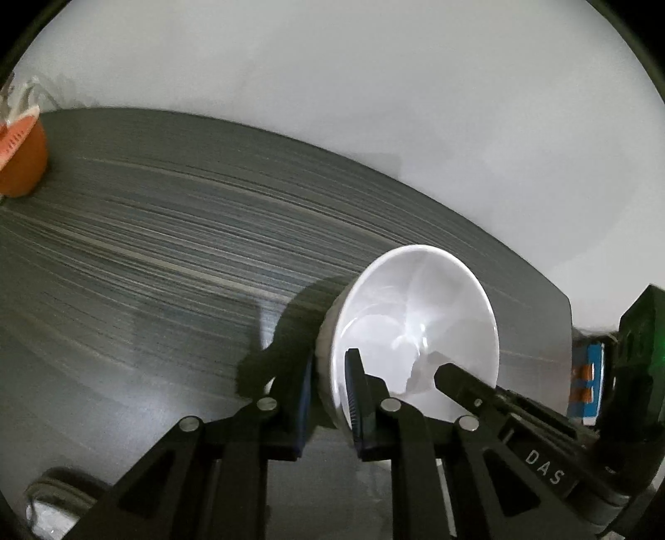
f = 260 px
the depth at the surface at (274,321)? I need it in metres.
0.167 m
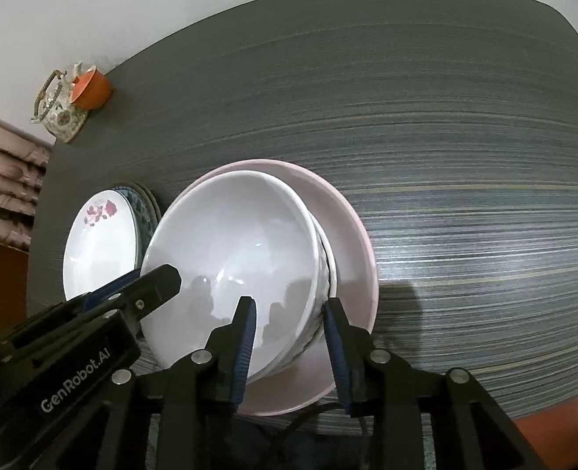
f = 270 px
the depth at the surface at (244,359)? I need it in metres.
0.086 m
